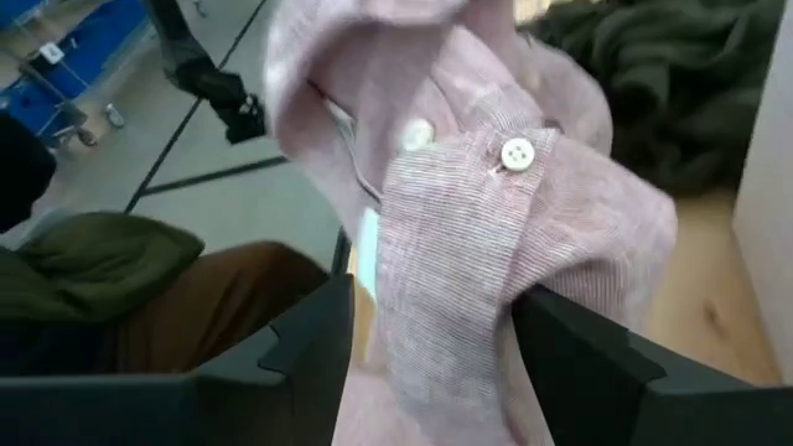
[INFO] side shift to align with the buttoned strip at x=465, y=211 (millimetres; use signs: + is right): 6
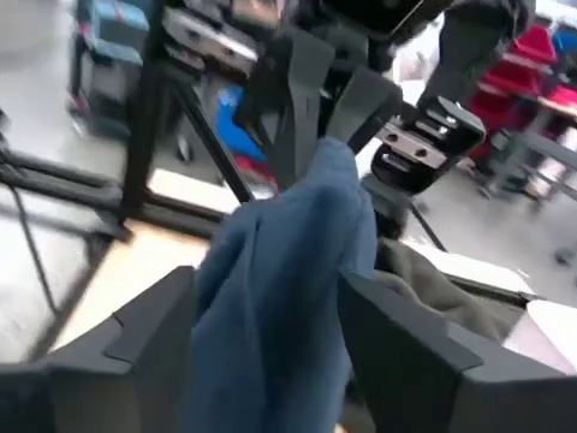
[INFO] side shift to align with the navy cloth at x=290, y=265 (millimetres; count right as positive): 6
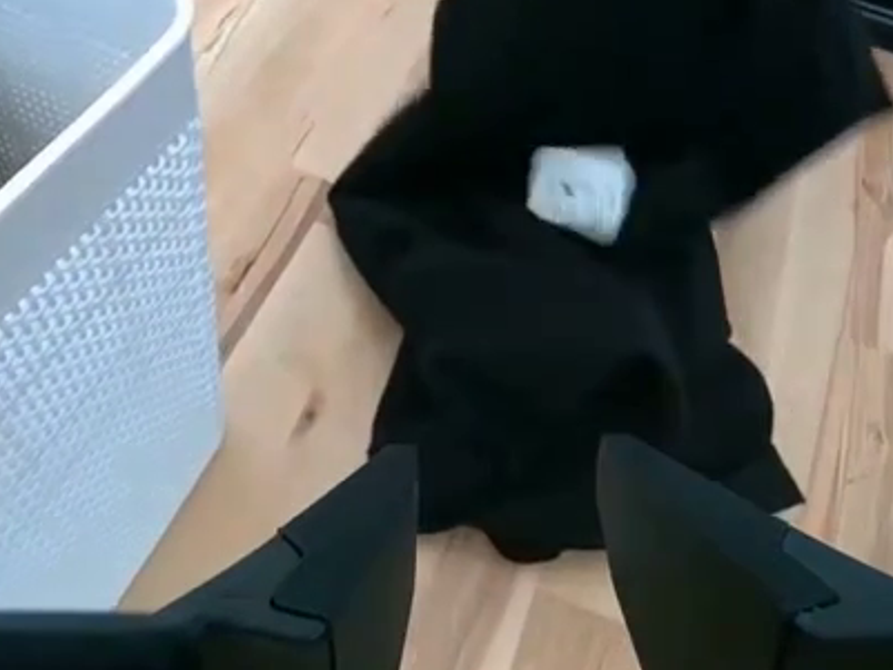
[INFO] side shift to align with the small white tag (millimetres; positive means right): 61
